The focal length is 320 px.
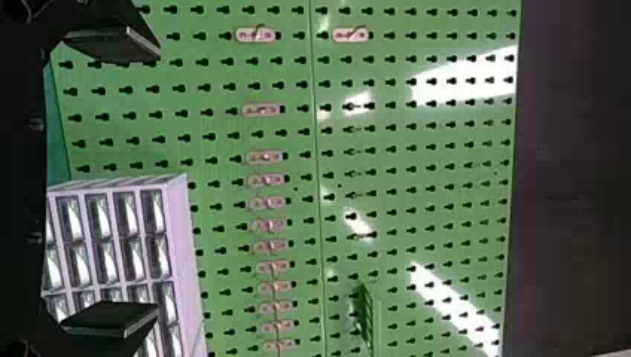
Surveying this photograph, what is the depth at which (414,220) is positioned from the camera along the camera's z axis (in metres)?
0.773

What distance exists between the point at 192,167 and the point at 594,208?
44.15 inches

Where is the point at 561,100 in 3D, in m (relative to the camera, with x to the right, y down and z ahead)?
(0.668, -0.217, 0.860)

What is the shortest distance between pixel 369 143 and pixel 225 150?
31.6cm

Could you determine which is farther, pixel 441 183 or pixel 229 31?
pixel 441 183

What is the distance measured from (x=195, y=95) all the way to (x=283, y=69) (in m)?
0.187

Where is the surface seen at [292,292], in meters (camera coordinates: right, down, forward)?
(-0.052, 0.260, 0.747)

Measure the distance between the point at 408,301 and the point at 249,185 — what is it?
48.9cm

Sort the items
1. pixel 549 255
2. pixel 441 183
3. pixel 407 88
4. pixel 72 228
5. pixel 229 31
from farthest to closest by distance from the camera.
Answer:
1. pixel 549 255
2. pixel 441 183
3. pixel 407 88
4. pixel 229 31
5. pixel 72 228

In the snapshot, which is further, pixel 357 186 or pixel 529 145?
pixel 529 145

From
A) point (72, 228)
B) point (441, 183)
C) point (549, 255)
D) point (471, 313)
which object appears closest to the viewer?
point (72, 228)

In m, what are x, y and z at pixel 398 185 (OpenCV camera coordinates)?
(0.195, 0.011, 0.751)

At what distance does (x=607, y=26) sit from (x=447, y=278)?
78.8 cm

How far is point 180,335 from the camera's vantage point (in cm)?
55.9

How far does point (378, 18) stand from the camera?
2.248ft

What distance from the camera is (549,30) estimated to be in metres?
0.817

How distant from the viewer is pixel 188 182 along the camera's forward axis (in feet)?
2.200

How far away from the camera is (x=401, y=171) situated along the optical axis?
74.8 centimetres

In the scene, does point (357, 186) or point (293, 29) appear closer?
point (293, 29)

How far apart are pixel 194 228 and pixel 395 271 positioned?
49.2 cm

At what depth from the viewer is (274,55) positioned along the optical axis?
660 millimetres

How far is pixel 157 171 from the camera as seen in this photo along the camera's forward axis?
2.150ft

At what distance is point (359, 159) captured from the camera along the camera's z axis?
2.382 feet
